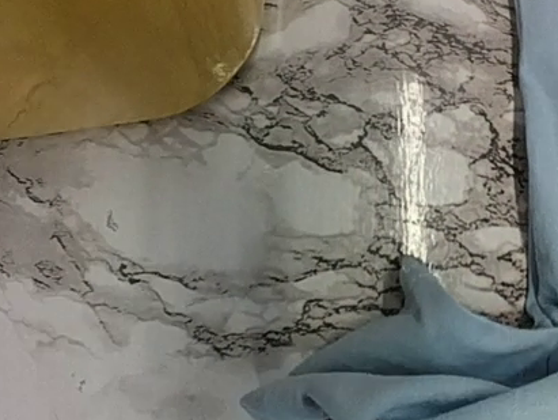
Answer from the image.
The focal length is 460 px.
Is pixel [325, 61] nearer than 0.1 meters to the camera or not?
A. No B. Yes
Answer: A
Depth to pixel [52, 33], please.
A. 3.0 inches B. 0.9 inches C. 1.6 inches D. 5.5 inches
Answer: A
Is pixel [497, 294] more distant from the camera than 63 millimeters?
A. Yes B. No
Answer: A
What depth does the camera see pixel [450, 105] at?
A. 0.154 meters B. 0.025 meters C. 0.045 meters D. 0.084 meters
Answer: A
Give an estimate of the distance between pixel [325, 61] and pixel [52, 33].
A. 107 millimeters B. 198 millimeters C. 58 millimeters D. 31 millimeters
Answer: A
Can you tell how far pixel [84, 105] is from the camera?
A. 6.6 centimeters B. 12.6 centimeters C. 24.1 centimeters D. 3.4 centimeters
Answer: B
